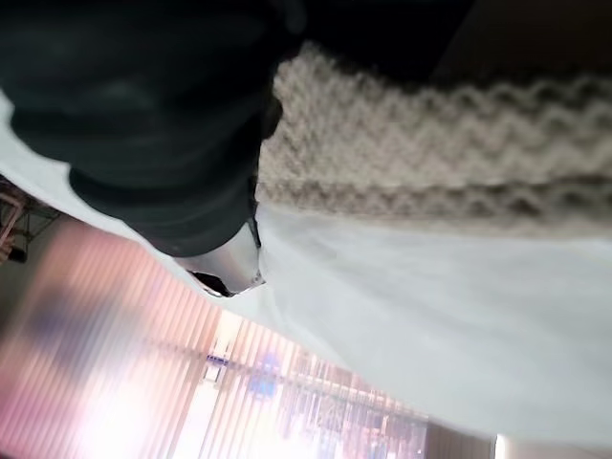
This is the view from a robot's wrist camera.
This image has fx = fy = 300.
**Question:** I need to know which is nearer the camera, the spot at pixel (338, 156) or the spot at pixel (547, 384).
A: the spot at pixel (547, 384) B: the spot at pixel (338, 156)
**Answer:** B

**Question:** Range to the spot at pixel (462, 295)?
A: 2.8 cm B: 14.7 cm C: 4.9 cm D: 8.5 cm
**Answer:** D

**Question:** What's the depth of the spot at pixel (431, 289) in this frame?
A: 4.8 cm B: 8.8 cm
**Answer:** B

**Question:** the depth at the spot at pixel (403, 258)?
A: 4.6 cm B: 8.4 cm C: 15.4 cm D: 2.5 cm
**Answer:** B

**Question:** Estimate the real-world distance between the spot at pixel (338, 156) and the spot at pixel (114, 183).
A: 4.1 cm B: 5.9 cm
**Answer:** B

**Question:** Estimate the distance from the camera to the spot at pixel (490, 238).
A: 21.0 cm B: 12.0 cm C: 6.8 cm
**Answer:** C

